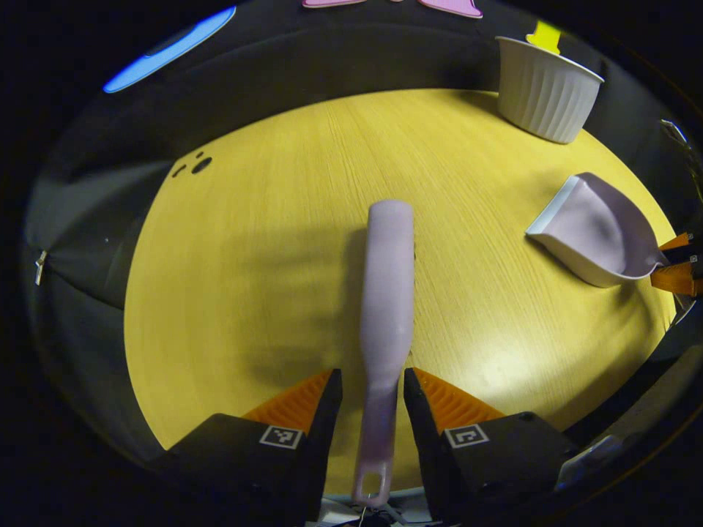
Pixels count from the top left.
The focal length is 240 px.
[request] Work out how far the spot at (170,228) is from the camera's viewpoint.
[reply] approximately 29.1 cm
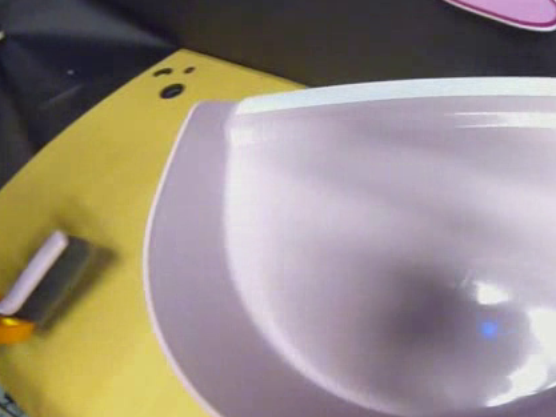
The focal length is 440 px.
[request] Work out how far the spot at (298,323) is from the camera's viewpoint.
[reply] approximately 16.2 cm
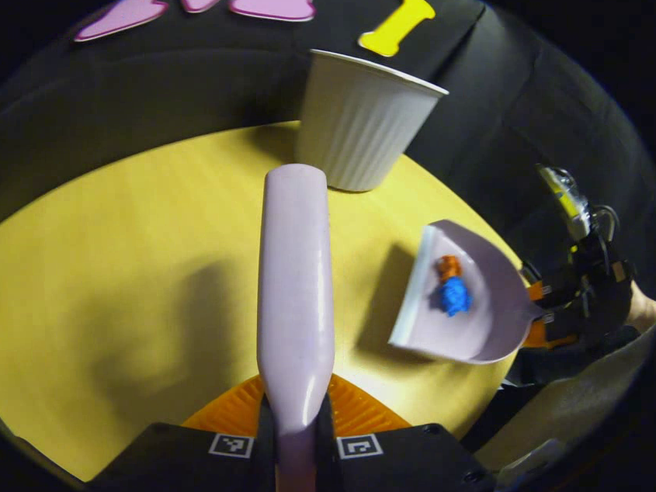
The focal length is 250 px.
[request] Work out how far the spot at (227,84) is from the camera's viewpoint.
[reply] approximately 31.2 cm
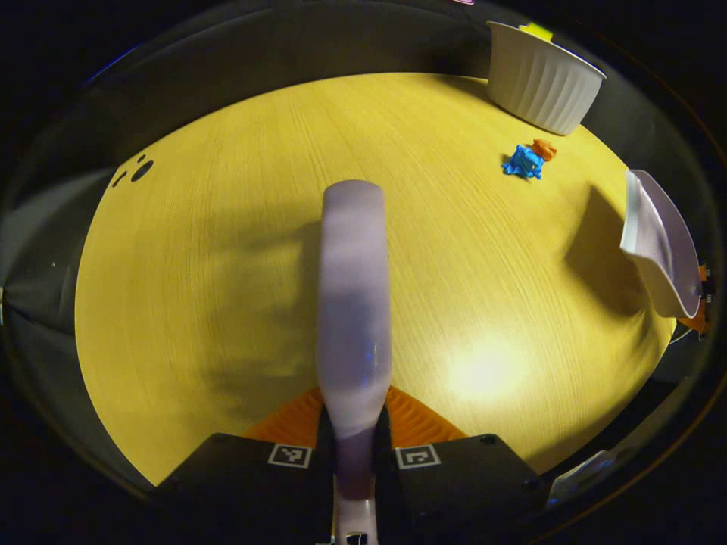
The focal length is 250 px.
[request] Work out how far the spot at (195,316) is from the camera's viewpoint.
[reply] approximately 18.8 cm
